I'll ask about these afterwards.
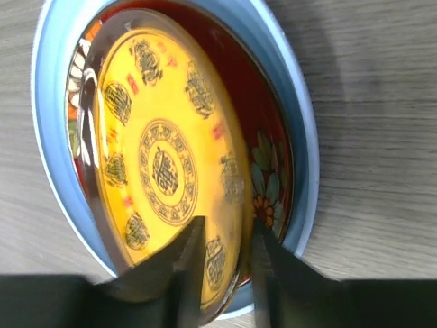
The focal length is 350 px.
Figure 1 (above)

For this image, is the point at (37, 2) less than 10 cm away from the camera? No.
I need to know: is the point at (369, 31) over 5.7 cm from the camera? Yes.
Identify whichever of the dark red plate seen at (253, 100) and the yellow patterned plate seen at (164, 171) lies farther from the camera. The yellow patterned plate.
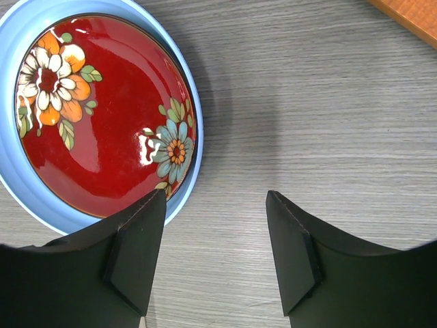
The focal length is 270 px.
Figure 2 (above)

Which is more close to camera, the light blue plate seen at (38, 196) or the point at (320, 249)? The point at (320, 249).
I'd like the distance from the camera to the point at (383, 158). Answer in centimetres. Approximately 18.9 cm.
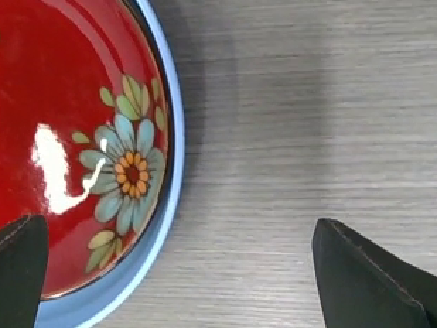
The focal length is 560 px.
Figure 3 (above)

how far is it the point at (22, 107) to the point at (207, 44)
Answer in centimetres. Approximately 8.1 cm.
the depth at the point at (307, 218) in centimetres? Approximately 23.1 cm.
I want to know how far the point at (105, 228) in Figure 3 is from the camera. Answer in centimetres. Approximately 22.8 cm.
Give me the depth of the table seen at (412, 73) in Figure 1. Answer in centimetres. Approximately 12.7 cm.
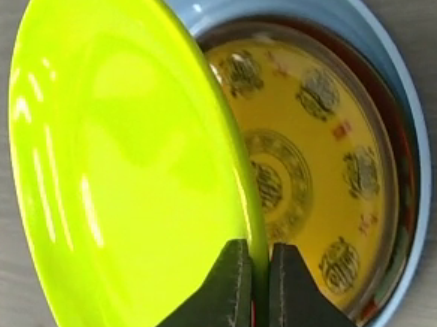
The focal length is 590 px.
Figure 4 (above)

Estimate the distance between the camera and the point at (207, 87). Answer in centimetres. Approximately 12.4 cm.
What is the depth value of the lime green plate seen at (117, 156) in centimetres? Approximately 20.7 cm.
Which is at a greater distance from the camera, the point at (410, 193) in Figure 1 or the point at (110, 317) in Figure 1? The point at (410, 193) in Figure 1.
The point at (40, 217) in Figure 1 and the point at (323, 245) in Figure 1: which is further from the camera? The point at (40, 217) in Figure 1.
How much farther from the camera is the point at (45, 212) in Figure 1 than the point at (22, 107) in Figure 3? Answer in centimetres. 10.3 cm.
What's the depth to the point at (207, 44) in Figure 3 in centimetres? Approximately 22.5 cm.
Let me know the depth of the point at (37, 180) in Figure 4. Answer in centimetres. Approximately 23.4 cm.
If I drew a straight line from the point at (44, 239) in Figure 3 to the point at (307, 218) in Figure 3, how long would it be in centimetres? Approximately 11.9 cm.
